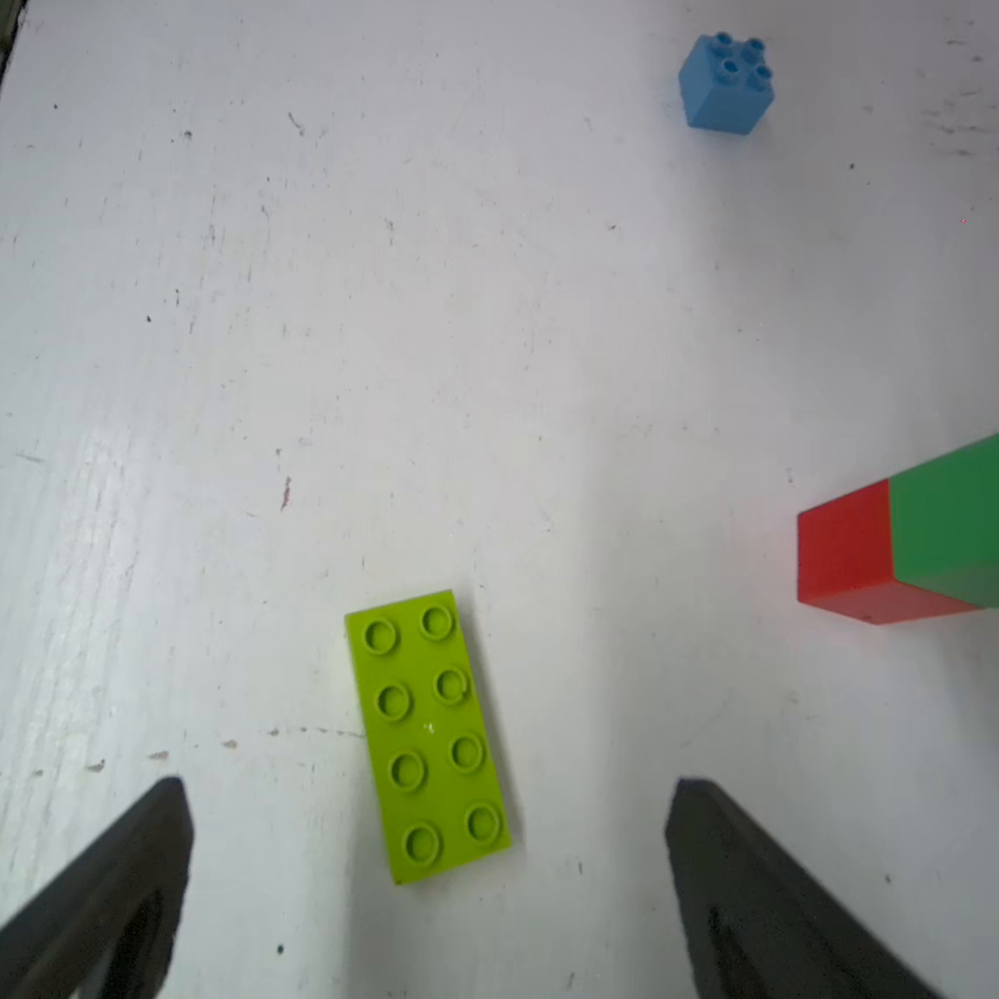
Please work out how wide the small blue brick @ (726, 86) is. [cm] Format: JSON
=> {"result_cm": 4.2}
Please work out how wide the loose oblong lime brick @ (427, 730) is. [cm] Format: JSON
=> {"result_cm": 3.2}
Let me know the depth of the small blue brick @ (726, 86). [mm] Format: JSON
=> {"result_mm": 261}
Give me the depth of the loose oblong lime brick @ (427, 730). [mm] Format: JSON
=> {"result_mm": 157}
